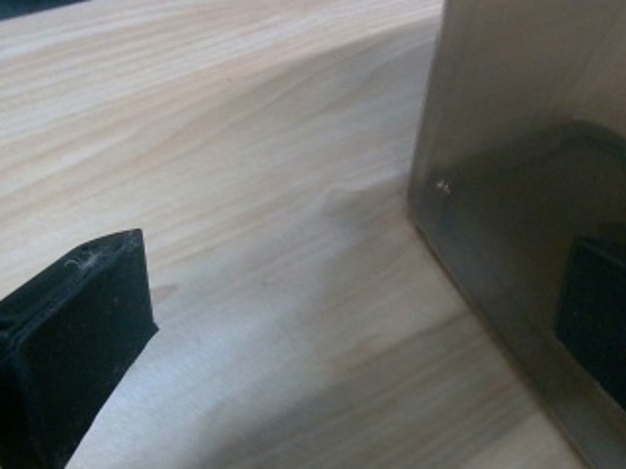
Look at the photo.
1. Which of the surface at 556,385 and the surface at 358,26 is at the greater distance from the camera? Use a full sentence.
In this photo, of the surface at 556,385 and the surface at 358,26, the more distant one is the surface at 358,26.
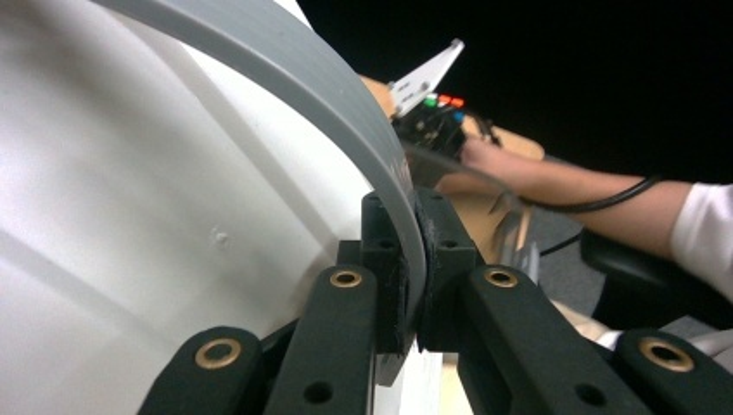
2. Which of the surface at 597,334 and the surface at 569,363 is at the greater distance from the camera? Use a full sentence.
In this photo, of the surface at 597,334 and the surface at 569,363, the more distant one is the surface at 597,334.
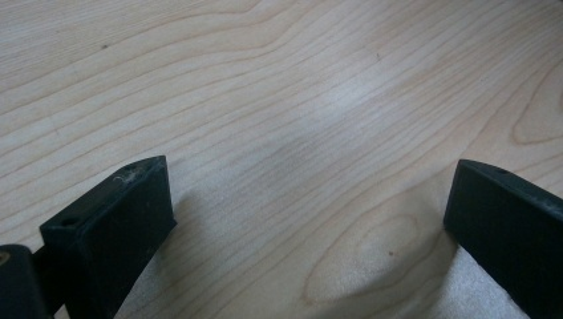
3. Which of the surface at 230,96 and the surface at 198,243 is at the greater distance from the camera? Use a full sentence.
In this photo, of the surface at 230,96 and the surface at 198,243, the more distant one is the surface at 230,96.
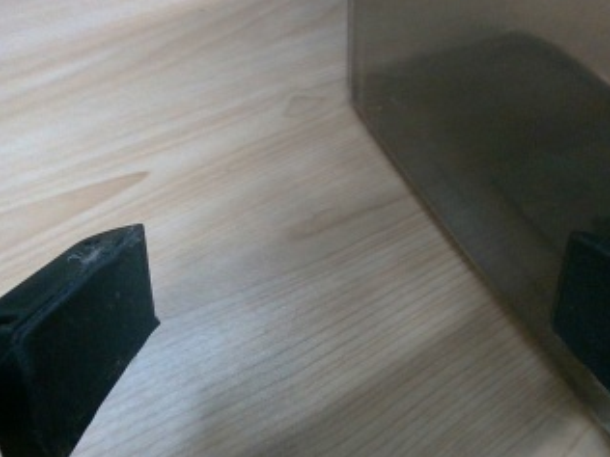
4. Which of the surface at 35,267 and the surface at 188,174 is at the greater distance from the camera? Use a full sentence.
In this photo, of the surface at 35,267 and the surface at 188,174, the more distant one is the surface at 188,174.
